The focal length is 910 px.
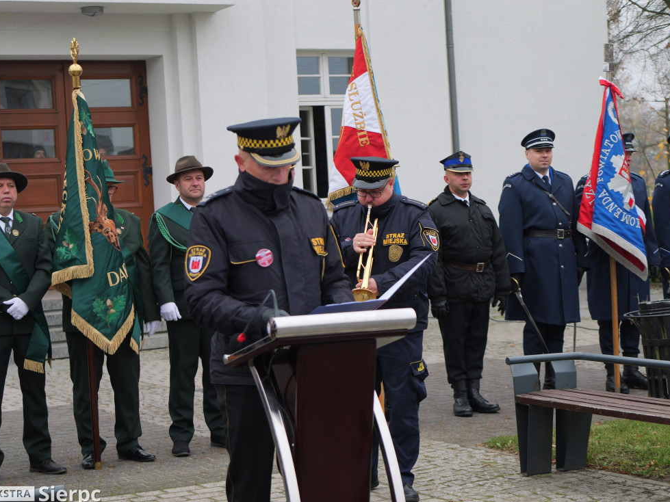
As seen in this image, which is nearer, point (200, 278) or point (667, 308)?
point (200, 278)

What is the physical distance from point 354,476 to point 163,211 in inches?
160

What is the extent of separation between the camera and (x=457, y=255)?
25.9 feet

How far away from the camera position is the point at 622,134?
8.74 m

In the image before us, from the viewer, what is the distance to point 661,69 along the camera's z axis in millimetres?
26671

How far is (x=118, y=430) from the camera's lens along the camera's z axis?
6713mm

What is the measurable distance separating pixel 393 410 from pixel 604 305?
3.94 m

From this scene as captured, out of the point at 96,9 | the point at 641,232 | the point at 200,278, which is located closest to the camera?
the point at 200,278

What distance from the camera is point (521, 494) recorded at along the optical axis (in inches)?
211

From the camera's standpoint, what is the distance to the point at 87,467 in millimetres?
6391

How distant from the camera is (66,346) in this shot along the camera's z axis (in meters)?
11.0

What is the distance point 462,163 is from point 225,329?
15.2ft

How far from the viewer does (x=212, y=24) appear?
12.9 meters

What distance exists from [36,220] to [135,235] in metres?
0.78

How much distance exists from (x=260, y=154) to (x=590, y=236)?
5.21 metres

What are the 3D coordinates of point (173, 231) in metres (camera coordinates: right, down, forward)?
(-1.22, -0.15, 6.89)

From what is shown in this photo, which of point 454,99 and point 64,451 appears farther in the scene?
point 454,99

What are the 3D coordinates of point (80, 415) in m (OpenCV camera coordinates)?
(-1.86, 1.20, 6.64)

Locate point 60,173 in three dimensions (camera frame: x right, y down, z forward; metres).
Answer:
(-3.90, -1.10, 12.92)

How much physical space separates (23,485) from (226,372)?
9.05 ft

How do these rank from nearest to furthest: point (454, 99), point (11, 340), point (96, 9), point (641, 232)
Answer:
point (11, 340) → point (641, 232) → point (96, 9) → point (454, 99)

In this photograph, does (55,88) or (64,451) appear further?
(55,88)

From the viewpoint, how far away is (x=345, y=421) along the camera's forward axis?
332 centimetres
